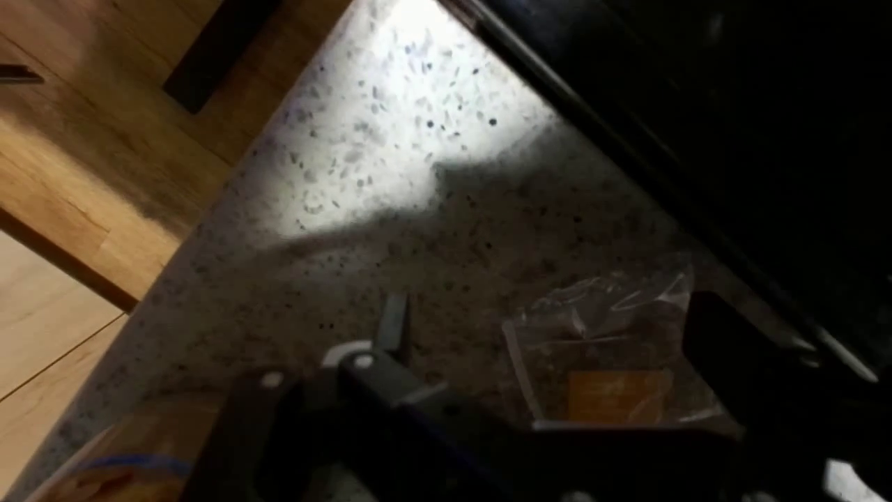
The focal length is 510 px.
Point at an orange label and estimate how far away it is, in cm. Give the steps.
Pixel: (616, 396)
Edges: (566, 397), (665, 397)
Span in pixels = 665 − 566 = 99 px
True span ≈ 3.9 cm
Depth = focal length × true span ÷ span in pixels = 510 × 3.9 ÷ 99 = 20.1 cm
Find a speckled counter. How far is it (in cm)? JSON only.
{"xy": [390, 153], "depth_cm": 17.7}
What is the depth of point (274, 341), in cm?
20.1
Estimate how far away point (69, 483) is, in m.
0.16
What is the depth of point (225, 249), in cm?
18.9
